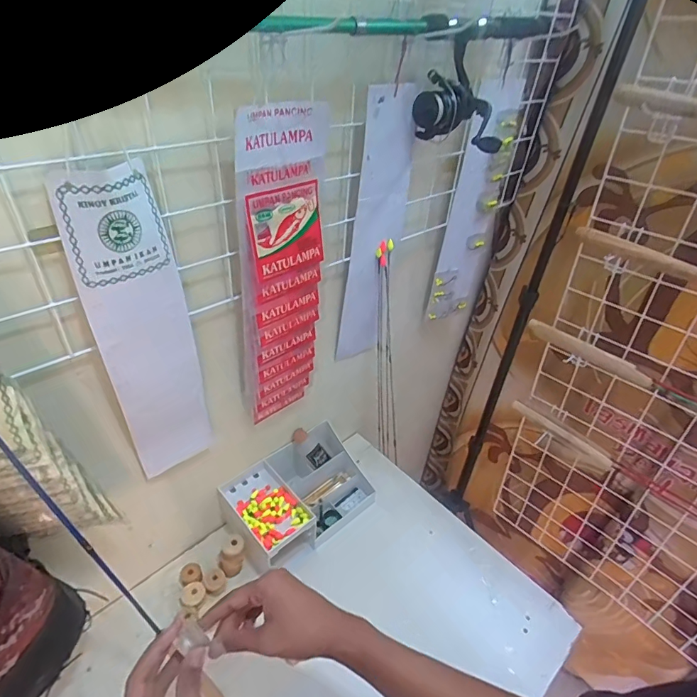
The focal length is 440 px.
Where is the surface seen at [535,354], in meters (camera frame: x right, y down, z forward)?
(0.389, 0.013, 0.924)

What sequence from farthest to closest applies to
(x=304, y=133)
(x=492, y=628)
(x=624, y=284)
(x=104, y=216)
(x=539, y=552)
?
1. (x=539, y=552)
2. (x=624, y=284)
3. (x=492, y=628)
4. (x=304, y=133)
5. (x=104, y=216)

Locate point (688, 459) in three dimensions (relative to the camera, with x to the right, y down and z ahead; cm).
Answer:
(58.8, 19.2, 76.8)

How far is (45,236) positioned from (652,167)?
0.71 meters

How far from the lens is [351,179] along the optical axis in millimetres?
571

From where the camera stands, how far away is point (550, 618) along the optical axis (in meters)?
0.67

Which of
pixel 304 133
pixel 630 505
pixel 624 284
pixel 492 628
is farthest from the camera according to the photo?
pixel 630 505

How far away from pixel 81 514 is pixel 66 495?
4.1 cm

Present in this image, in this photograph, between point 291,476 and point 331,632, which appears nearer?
point 331,632

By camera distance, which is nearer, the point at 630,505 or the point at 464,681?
the point at 464,681

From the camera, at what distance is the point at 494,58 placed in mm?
634

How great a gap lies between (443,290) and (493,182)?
0.21 metres

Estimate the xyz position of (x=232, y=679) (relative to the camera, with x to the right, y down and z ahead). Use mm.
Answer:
(-151, 432, 581)

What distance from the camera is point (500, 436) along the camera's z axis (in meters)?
1.10

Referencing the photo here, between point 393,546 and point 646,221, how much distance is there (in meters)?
0.68

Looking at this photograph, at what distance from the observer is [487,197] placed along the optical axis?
2.501 feet

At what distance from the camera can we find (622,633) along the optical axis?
1.01 m

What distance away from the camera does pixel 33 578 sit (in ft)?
1.46

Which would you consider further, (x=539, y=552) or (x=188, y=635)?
(x=539, y=552)

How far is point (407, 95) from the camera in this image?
1.797 feet

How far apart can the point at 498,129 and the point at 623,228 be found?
0.776ft

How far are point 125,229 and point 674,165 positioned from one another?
0.68 m

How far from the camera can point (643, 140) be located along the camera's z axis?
0.57 m
